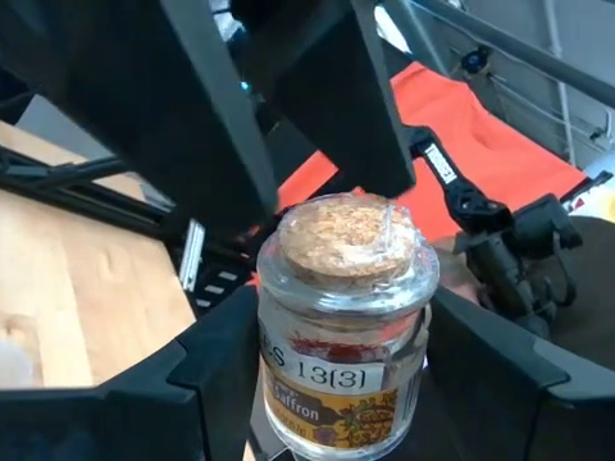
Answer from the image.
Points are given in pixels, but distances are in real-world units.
[request] Straight-line distance, point (456, 45) to point (140, 60)? Answer in a sentence.
[reply] In the real scene, point (456, 45) and point (140, 60) are separated by 4.079m, point to point.
[request] How much distance lies between point (356, 126) and point (575, 104), point to point? Answer in a sentence.
[reply] The 3D distance between point (356, 126) and point (575, 104) comes to 3.593m.
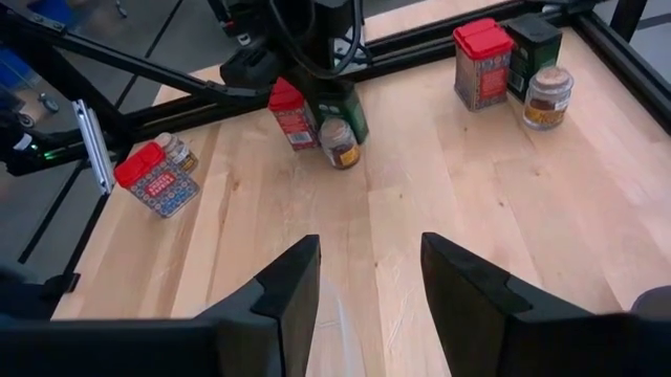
[request] Straight-line distance, point (311, 133) to point (456, 346)? Answer in a sentence.
[reply] In the real scene, point (311, 133) and point (456, 346) are separated by 0.385m, point to point.
[request] How much distance lies between point (418, 228) and point (607, 153), point to point? Answer in a sentence.
[reply] The 3D distance between point (418, 228) and point (607, 153) comes to 0.202m.
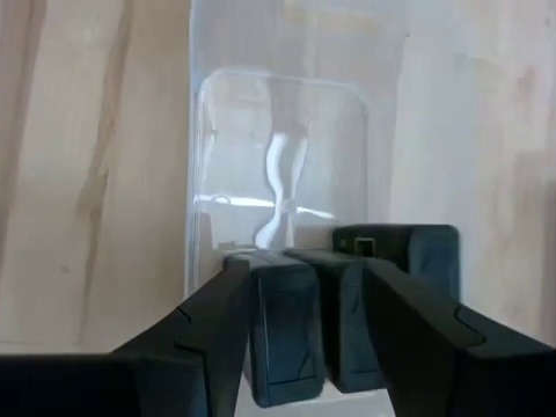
[request] Straight-line distance, point (455, 234) to point (151, 229)? Answer in a sentence.
[reply] In the real scene, point (455, 234) and point (151, 229) are separated by 0.167m, point to point.
[request] How much distance lies between point (12, 158) and point (526, 257), point to point? Answer in a sentence.
[reply] The 3D distance between point (12, 158) and point (526, 257) comes to 0.366m.
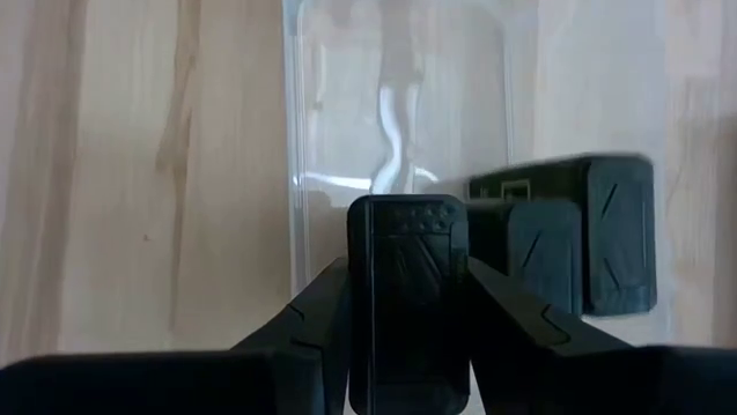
[request] Straight-line distance, point (481, 245) to point (632, 20)? Answer in a sentence.
[reply] In the real scene, point (481, 245) and point (632, 20) are separated by 0.221m, point to point.
[request] How much distance lies between point (536, 323) and point (345, 290), point to point? Answer in a sentence.
[reply] The 3D distance between point (536, 323) and point (345, 290) comes to 0.038m.
